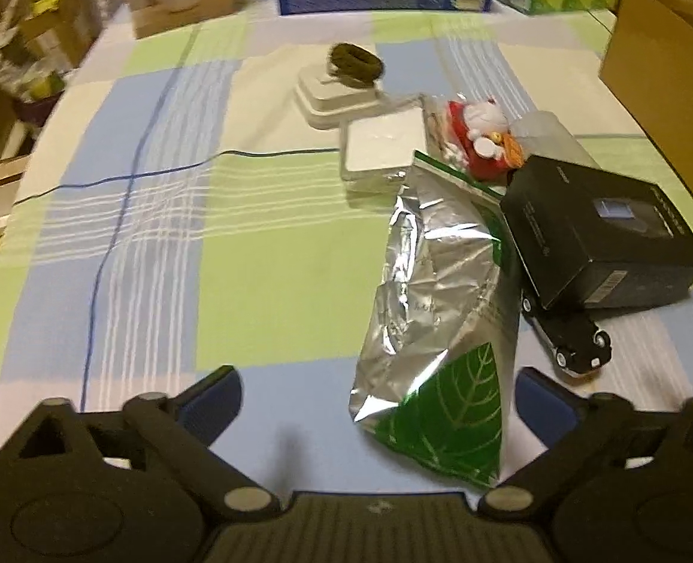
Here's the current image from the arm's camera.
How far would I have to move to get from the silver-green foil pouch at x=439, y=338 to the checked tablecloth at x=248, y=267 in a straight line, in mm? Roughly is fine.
133mm
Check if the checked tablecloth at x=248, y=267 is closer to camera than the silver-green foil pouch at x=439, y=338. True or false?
false
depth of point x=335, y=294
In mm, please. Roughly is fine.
262mm
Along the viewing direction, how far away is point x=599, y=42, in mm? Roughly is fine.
475mm
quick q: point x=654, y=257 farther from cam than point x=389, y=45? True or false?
false
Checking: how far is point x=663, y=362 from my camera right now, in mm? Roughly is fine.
225mm
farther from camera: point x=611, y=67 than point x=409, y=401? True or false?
true
